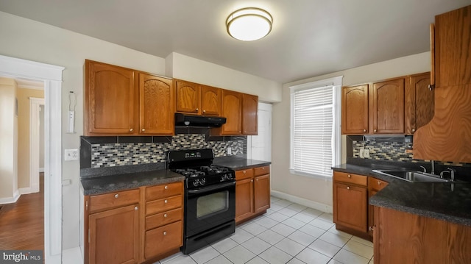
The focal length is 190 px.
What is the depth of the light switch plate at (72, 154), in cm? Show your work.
Endpoints: (64, 154), (79, 154)
Real size: about 16.8 cm
Apparent size = 79 - 64 = 15 px
Depth = focal length * real size / apparent size = 190 * 16.8 / 15 = 212.8 cm
